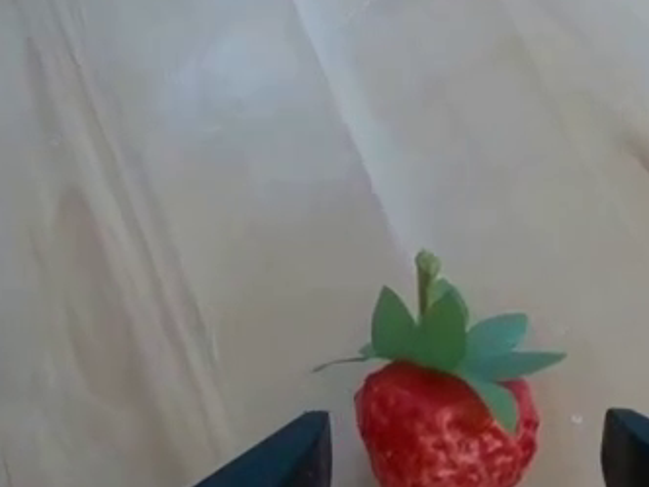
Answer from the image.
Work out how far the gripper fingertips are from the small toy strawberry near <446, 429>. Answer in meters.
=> 0.011
